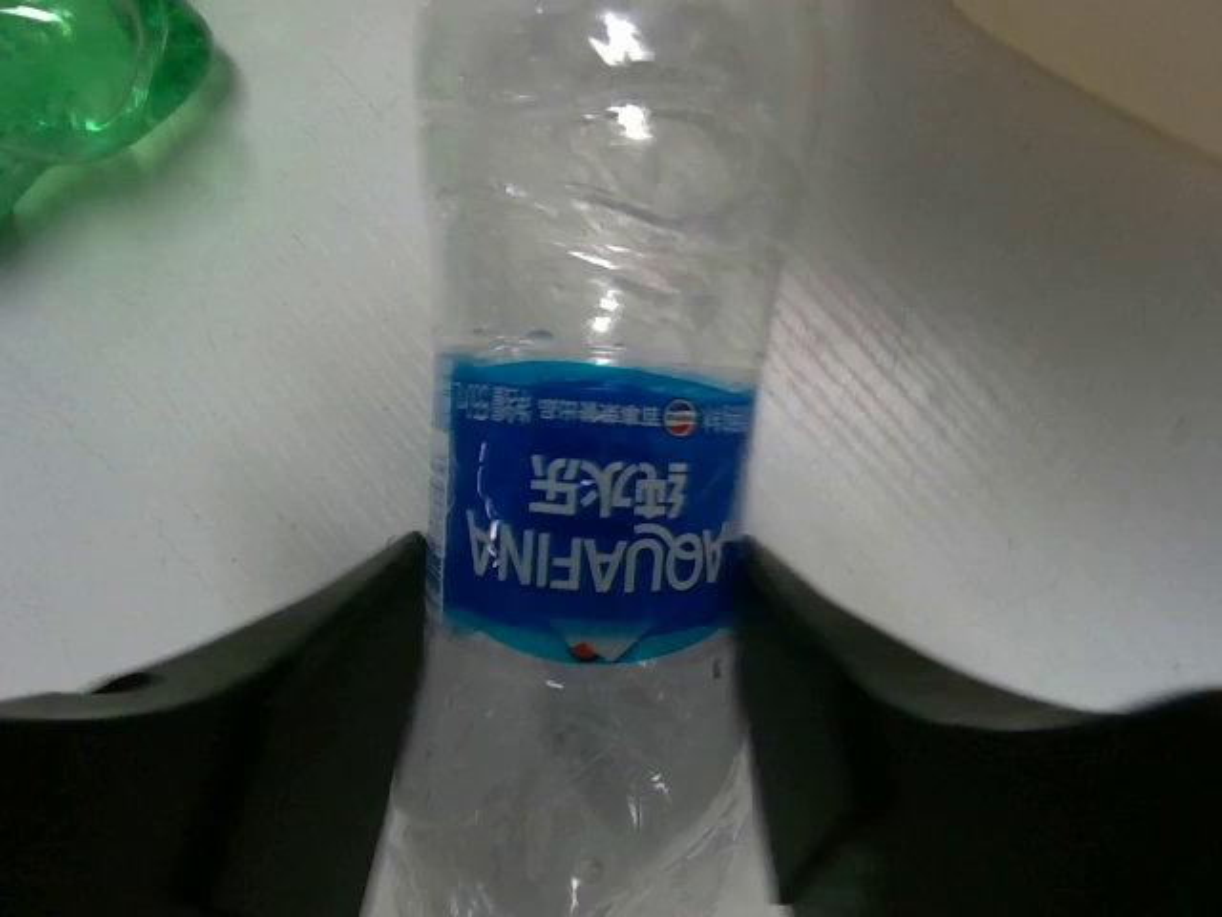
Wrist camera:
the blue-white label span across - 5 cm
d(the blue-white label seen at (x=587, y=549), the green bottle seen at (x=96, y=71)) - 14 cm
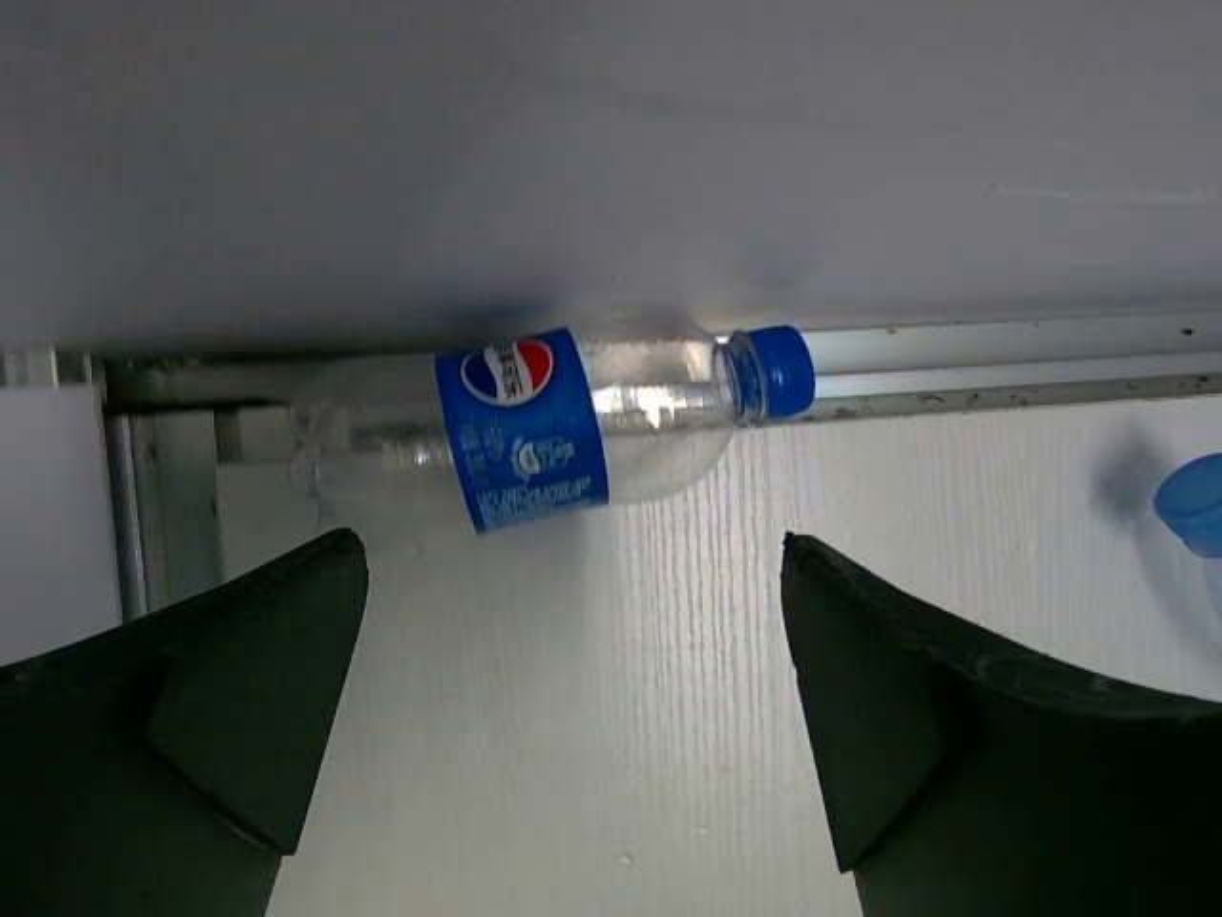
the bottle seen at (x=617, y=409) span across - 5 cm
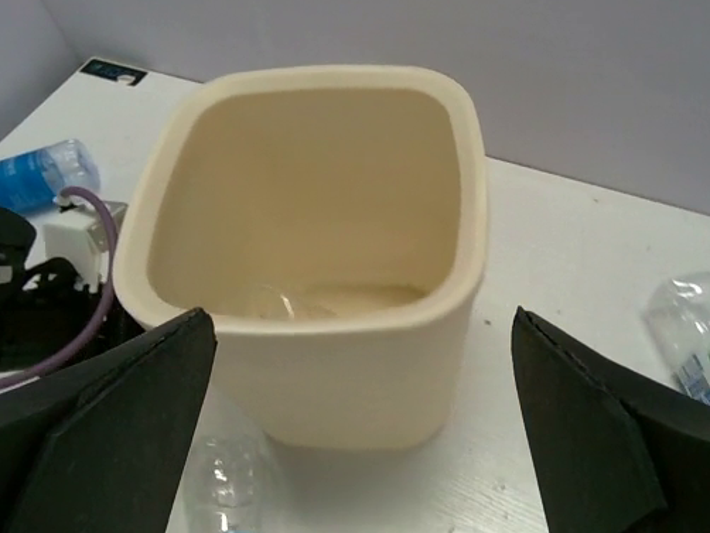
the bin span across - 20 cm
